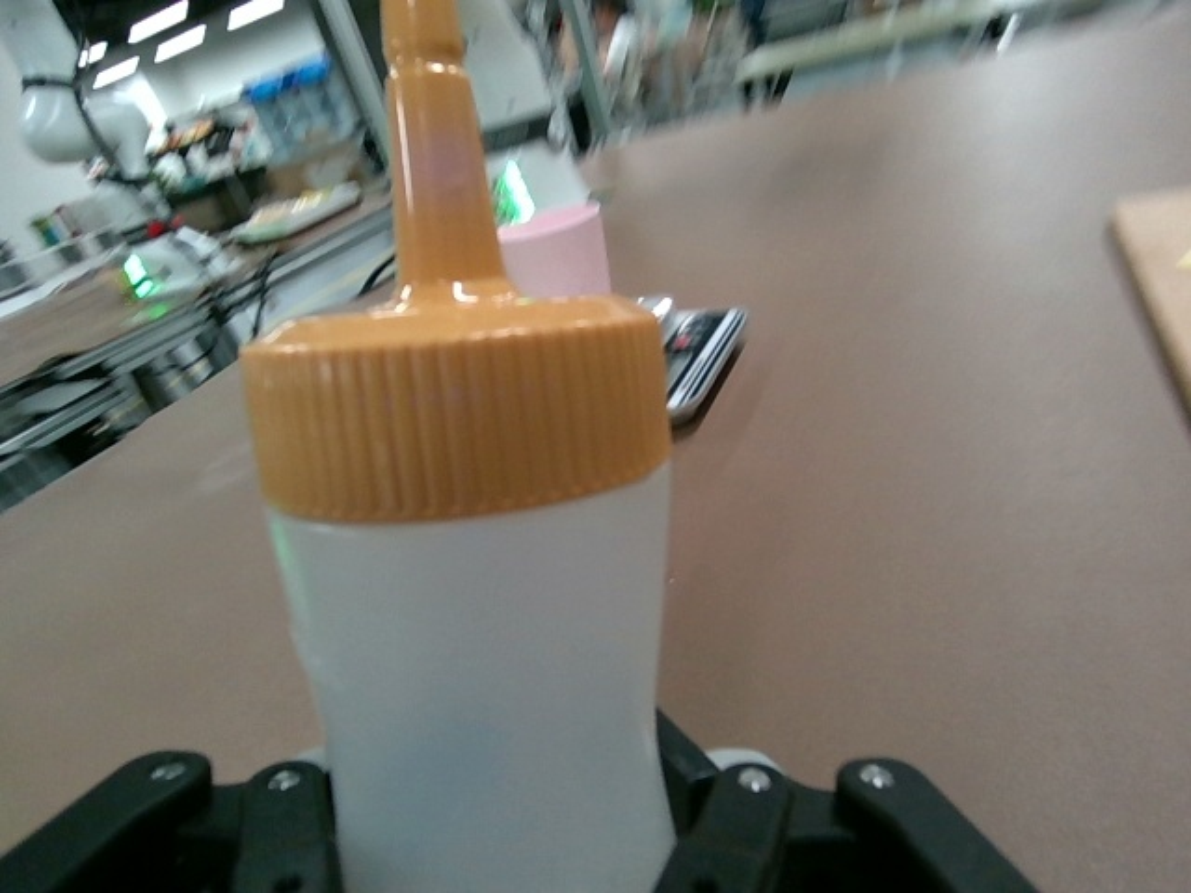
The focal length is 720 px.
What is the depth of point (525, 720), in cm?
8.8
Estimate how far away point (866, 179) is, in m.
0.828
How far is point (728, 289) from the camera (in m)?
0.642
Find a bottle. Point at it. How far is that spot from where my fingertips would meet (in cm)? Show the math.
Where the fingertips would meet: pixel (552, 711), depth ≈ 16.4 cm
Bottle: pixel (460, 438), depth ≈ 7.7 cm
Forward = object depth - fingertip depth = 7.7 - 16.4 = -8.7 cm
Right of the fingertips ≈ -0.4 cm
Down from the fingertips ≈ -6.1 cm
Straight-line distance = sqrt(forward^2 + right^2 + down^2) = sqrt((-8.7)^2 + (-0.4)^2 + (-6.1)^2) = 10.6 cm
